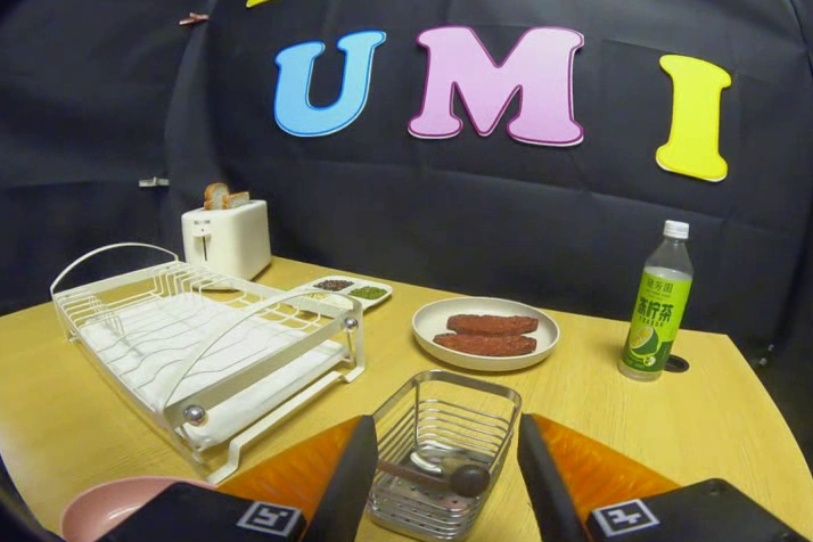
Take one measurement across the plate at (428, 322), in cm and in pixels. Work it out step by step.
Real span ≈ 18.7 cm
Edge pixels: (415, 334), (558, 334)
Span in pixels = 558 - 415 = 143 px
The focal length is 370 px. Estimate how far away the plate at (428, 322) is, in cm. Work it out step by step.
Distance = focal length · real span / span in pixels = 370 · 18.7 / 143 = 48.4 cm
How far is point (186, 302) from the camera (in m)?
0.505
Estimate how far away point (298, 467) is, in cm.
9.8
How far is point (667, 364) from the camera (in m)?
0.413
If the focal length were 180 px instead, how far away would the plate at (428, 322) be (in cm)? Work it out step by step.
Distance = focal length · real span / span in pixels = 180 · 18.7 / 143 = 23.5 cm
